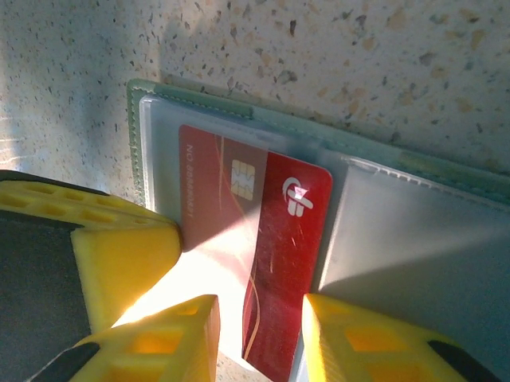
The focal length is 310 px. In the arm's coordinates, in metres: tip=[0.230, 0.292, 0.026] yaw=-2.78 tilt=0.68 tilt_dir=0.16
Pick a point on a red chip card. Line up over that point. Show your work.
Red chip card: pixel (255, 208)
Spot straight below the gripper: (278, 294)
Error right in the image ≈ -0.009 m
Error up in the image ≈ 0.028 m
Image right, in the arm's axes = (cos(yaw), sin(yaw)) = (cos(-2.78), sin(-2.78)) = (-0.935, -0.354)
Image up, in the arm's axes = (-sin(yaw), cos(yaw)) = (0.354, -0.935)
Move = error right × image right + error up × image up = -0.009 × (-0.935, -0.354) + 0.028 × (0.354, -0.935) = (0.018, -0.023) m
Target = tip + move = (0.230, 0.292) + (0.018, -0.023) = (0.248, 0.269) m
Length of the move = √(0.018² + (-0.023)²) = 0.029 m
Lined up before moving (within 0.02 m)? 0.029 ≥ 0.02, so no
